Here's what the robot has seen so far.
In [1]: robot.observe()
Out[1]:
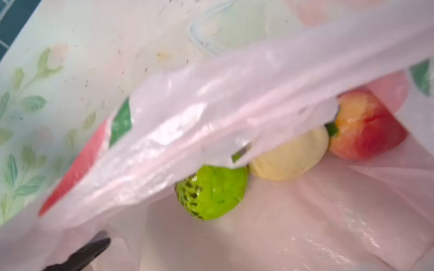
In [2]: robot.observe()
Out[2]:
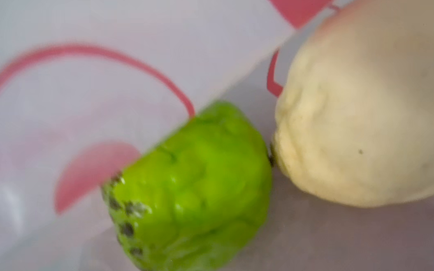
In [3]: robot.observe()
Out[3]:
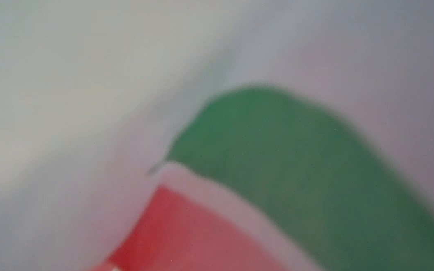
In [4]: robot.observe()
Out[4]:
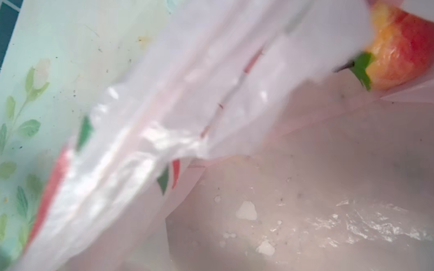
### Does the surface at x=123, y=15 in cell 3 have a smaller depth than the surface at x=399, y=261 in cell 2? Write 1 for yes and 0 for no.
0

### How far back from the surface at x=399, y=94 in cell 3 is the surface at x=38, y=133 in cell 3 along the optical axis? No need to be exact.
10 centimeters.

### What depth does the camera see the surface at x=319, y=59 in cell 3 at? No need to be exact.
12 centimeters.

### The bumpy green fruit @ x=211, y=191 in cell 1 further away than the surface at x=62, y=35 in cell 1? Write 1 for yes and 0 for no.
0

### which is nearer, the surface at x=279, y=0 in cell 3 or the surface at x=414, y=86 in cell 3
The surface at x=414, y=86 in cell 3.

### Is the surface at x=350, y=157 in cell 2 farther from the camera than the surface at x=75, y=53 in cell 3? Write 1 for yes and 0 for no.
0

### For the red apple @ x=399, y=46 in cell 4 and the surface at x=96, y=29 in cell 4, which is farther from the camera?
The surface at x=96, y=29 in cell 4.

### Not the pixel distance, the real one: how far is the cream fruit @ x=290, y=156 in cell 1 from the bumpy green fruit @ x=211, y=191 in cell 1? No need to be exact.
8 centimeters.

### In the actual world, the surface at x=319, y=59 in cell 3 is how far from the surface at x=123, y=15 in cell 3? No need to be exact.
13 centimeters.

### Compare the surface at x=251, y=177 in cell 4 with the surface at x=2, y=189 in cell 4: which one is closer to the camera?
The surface at x=251, y=177 in cell 4.

